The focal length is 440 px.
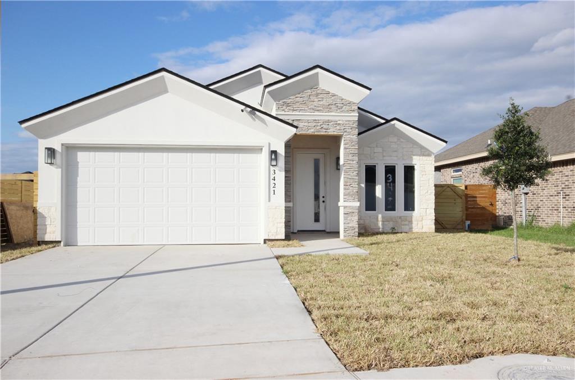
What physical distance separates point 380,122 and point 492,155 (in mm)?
6436

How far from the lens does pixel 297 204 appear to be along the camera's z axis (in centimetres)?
1556

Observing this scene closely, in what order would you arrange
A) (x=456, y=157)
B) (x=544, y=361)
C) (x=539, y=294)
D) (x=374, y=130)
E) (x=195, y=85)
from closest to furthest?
1. (x=544, y=361)
2. (x=539, y=294)
3. (x=195, y=85)
4. (x=374, y=130)
5. (x=456, y=157)

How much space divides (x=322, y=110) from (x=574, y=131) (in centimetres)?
1055

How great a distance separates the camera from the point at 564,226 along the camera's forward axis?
633 inches

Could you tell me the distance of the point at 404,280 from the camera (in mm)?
7320

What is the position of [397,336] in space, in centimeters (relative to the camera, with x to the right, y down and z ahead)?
(113, 151, 452)

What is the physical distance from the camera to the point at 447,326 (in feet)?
16.1

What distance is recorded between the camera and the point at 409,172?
1584cm

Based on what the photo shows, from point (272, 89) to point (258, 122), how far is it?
1.63 m

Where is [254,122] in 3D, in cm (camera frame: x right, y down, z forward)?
(-92, -185, 1216)

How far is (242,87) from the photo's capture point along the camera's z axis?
55.1ft

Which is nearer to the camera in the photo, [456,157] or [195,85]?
[195,85]

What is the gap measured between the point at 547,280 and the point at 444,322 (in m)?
3.68

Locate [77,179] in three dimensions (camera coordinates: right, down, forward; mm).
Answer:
(-5655, -280, 11867)

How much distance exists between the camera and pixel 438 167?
27203 millimetres

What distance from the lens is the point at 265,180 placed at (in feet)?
39.9

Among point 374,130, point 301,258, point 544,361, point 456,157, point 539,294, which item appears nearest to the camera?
point 544,361

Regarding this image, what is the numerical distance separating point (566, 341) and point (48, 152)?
11718 mm

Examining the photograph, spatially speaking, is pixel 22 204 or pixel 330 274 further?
pixel 22 204

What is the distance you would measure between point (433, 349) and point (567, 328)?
1820 mm

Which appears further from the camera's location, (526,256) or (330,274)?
(526,256)

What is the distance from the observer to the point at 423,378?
3.67 m
